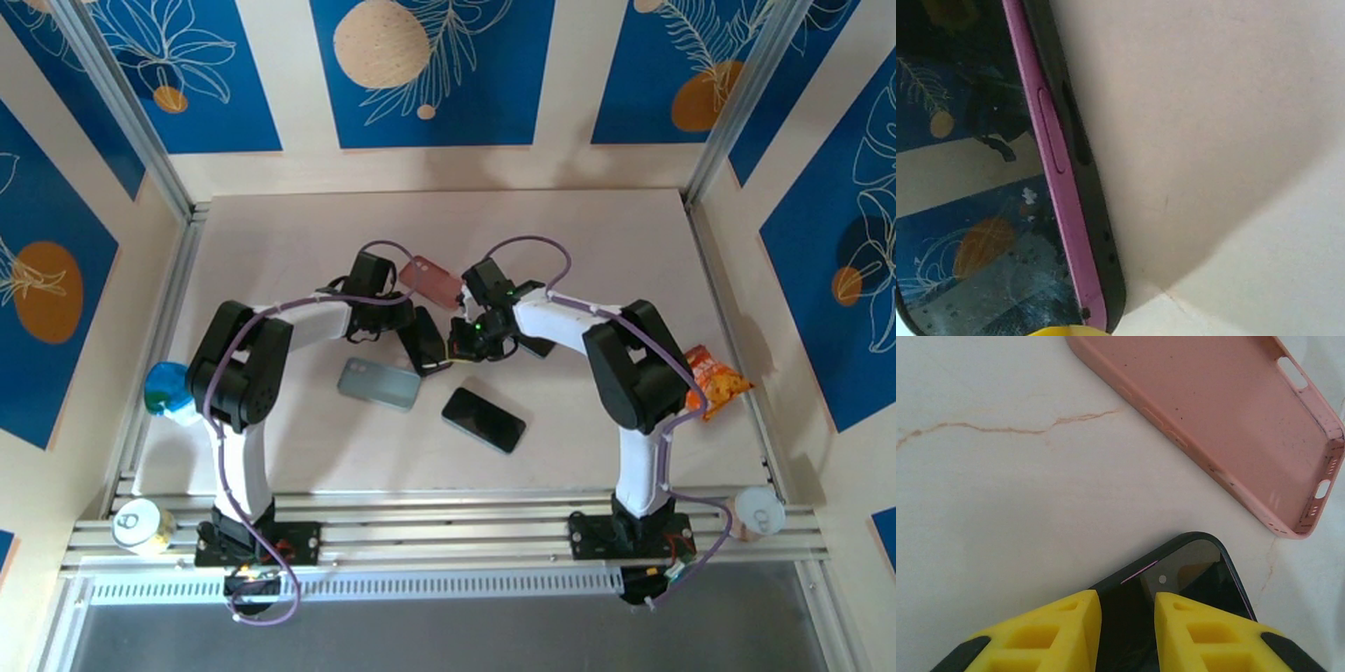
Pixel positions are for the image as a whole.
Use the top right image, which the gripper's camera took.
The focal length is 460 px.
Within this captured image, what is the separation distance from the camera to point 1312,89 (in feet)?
0.27

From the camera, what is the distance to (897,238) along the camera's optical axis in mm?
117

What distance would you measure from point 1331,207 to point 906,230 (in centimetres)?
9.9

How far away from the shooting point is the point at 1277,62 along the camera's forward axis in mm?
83

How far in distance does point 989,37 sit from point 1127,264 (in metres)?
0.06

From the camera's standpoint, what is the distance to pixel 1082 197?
96 mm

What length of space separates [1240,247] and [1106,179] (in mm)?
31

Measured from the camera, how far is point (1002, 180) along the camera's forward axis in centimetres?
9.9

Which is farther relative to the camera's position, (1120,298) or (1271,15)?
(1120,298)

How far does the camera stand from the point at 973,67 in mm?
95

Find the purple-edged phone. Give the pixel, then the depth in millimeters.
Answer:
(952, 164), 104 millimeters

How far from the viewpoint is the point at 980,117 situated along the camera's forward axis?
9.7cm

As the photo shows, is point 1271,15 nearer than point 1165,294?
Yes

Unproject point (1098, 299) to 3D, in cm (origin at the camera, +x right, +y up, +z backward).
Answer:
(-0.5, -2.8, -9.8)

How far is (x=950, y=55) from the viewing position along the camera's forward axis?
0.316 ft

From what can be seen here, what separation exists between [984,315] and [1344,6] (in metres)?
0.10

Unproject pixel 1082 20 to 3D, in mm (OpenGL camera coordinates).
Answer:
(-8, 30, -96)
